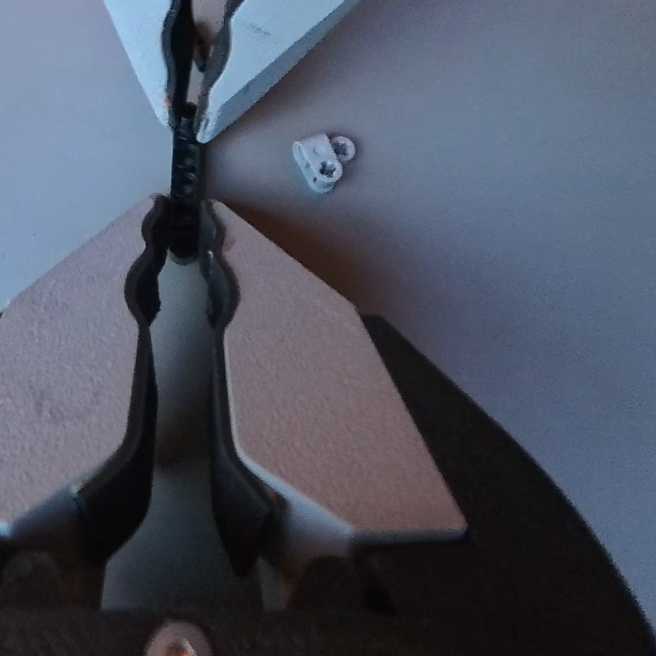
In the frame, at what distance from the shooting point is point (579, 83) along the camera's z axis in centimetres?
18.5

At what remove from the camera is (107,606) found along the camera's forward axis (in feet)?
0.43

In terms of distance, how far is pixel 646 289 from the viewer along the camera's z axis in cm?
18.1

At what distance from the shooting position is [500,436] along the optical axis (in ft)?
0.28

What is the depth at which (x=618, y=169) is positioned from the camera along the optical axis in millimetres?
184

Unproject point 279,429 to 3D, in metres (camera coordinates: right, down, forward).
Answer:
(-0.008, 0.013, 0.078)

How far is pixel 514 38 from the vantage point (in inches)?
7.12

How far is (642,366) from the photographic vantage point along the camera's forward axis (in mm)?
177

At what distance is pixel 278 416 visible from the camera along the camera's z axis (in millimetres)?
80

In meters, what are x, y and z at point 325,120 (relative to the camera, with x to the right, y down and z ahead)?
(-0.002, -0.059, 0.161)

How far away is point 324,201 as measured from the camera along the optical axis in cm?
15.8

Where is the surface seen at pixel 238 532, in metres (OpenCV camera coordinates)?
(-0.013, 0.027, 0.079)
